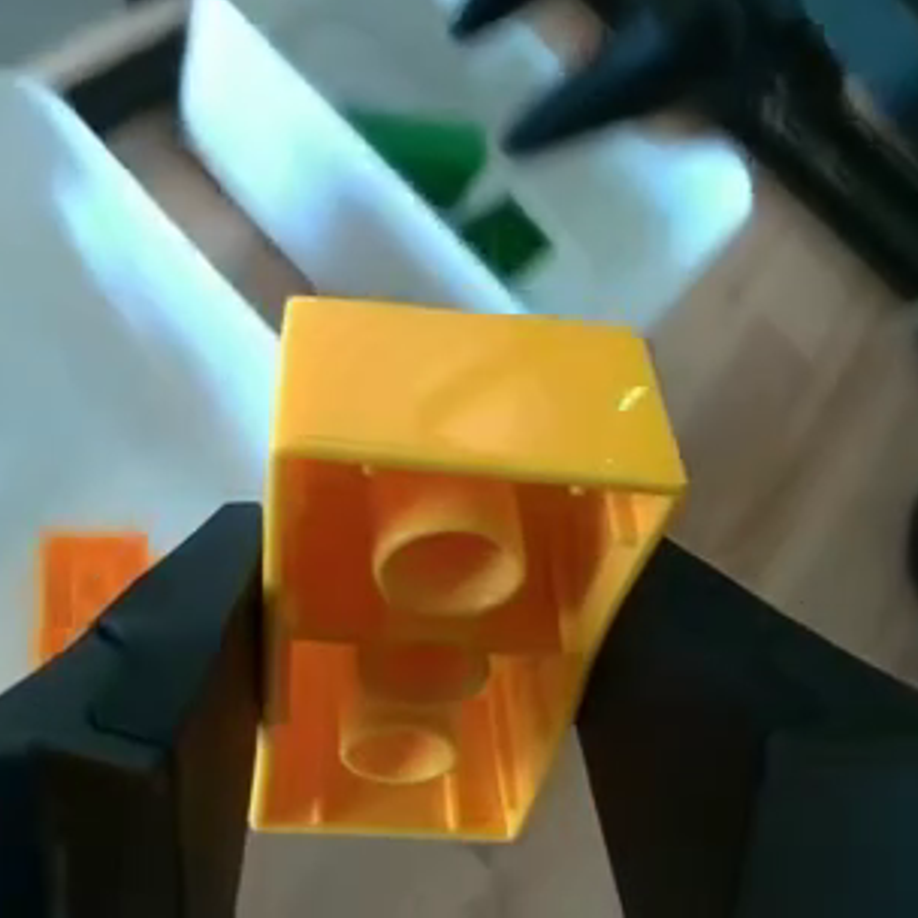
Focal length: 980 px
A gripper closing on the yellow-orange block @ 475,454 needs an opening of about 1 inch.
From the lens, the yellow-orange block @ 475,454 is about 3 inches away.
The orange block @ 92,566 has a depth from the camera of 11 inches.
